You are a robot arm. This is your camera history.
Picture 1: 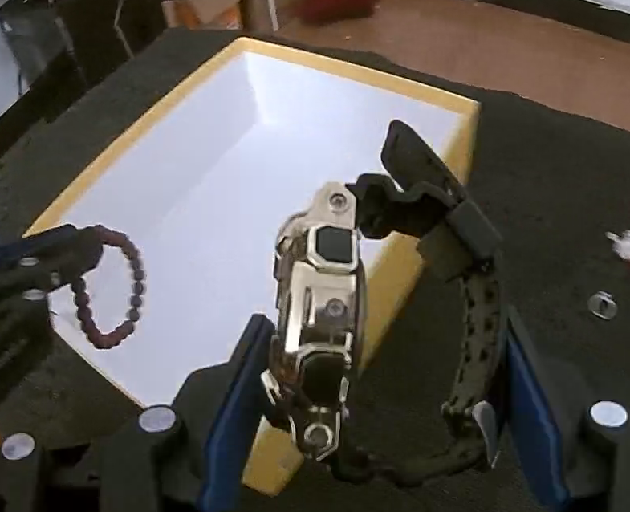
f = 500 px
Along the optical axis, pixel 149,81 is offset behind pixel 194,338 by 222 millimeters.
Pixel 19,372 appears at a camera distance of 116 millimeters.
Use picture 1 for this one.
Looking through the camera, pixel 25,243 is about 176 millimeters away.
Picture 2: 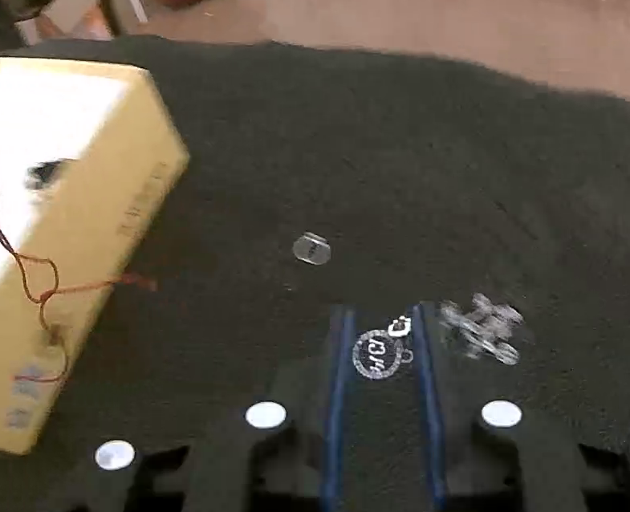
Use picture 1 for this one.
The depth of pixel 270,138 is 503 millimeters.
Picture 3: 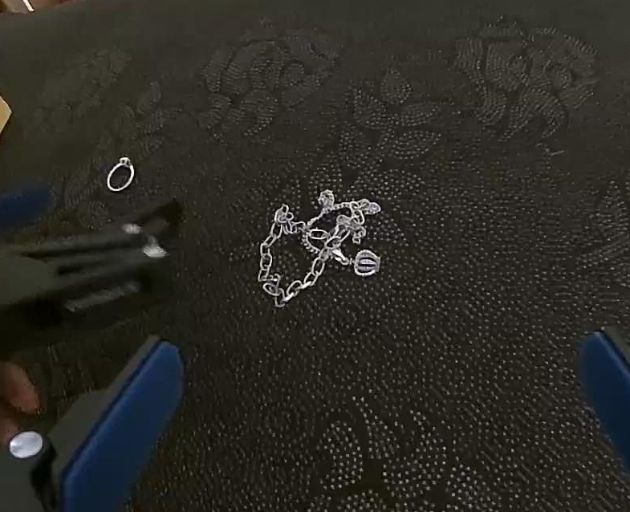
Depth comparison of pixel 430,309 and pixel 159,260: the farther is pixel 430,309.
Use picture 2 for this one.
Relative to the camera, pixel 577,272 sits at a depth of 325 millimeters.
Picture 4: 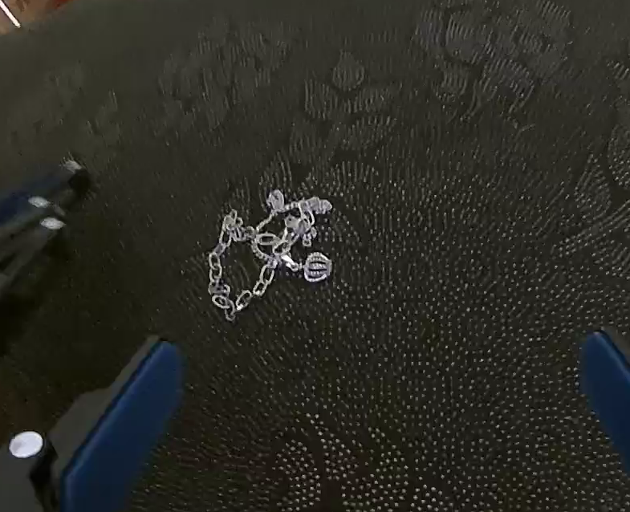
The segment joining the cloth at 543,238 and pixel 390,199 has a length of 68 millimeters.
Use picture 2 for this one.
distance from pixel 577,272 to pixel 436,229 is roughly 113 millimeters
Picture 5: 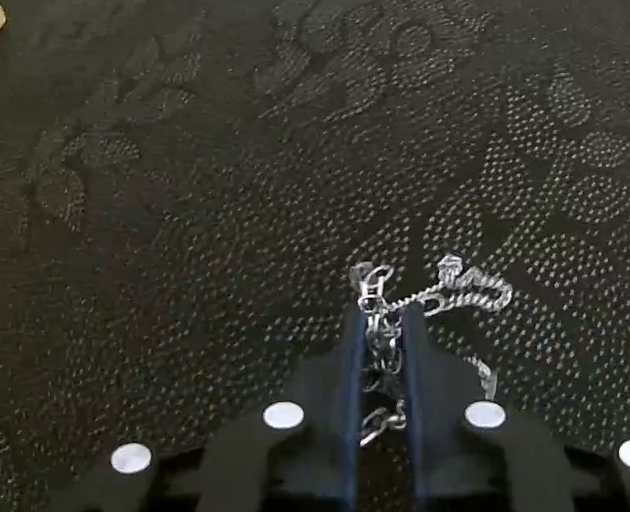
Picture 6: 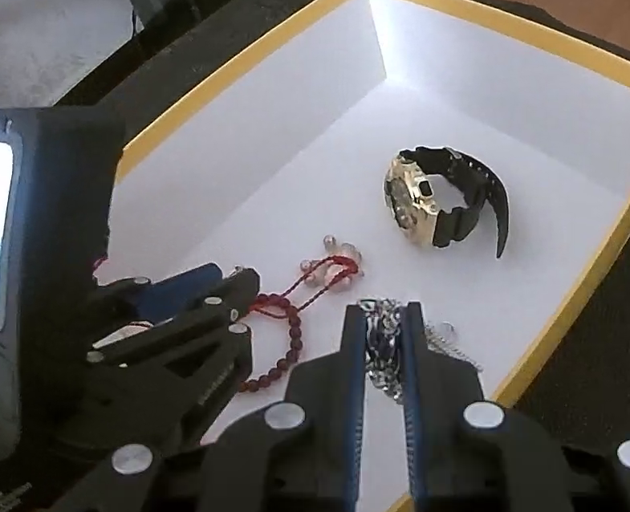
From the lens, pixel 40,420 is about 105 millimeters away.
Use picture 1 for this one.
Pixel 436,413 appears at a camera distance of 331 millimeters.
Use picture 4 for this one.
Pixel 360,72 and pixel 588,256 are 150 millimeters apart.
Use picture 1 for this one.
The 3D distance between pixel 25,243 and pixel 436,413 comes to 280 millimeters.
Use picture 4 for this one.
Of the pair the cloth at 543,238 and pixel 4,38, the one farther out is pixel 4,38.
